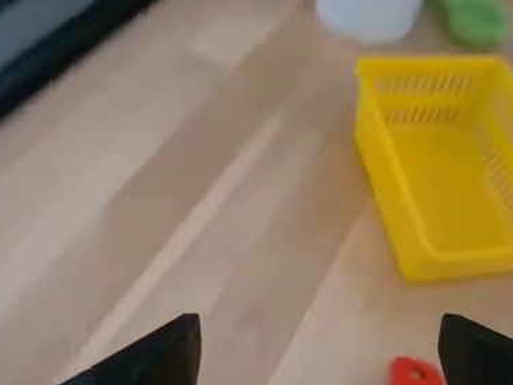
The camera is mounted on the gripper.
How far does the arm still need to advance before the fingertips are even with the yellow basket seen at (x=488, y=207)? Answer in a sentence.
The fingertips would come level with the yellow basket seen at (x=488, y=207) after a forward move of 211 mm.

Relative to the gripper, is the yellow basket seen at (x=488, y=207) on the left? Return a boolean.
false

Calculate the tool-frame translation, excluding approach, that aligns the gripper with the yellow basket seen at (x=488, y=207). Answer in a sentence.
The alignment correction needed for the yellow basket seen at (x=488, y=207) in the end effector's frame is 139 mm right and 22 mm down.

